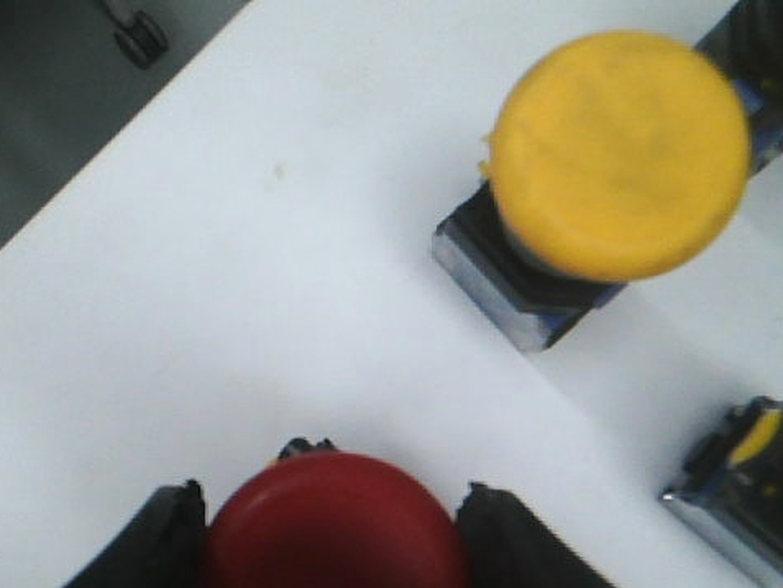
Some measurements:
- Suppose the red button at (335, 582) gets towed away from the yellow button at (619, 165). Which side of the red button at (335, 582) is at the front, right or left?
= left
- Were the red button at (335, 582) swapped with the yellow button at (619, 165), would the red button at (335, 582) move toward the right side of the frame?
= yes
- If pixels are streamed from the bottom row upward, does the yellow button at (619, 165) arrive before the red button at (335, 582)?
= no
